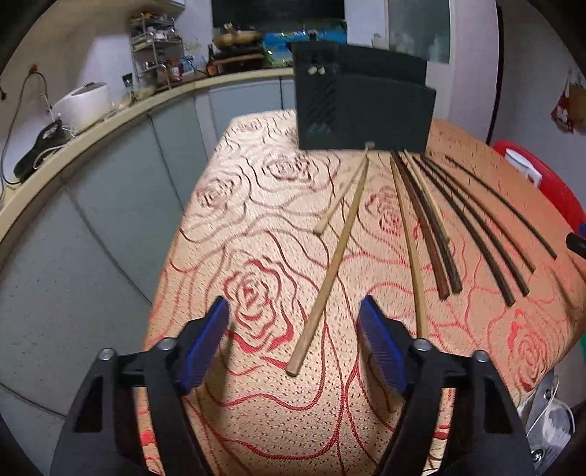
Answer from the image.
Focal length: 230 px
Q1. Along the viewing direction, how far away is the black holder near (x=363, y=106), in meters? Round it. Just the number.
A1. 0.26

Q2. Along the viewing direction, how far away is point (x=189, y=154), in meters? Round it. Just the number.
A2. 0.93

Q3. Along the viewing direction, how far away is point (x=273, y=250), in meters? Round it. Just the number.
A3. 0.18

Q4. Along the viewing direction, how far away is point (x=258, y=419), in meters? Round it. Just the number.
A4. 0.09

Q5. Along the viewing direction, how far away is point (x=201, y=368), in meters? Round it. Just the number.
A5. 0.08

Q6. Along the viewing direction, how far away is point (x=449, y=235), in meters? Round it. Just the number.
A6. 0.17

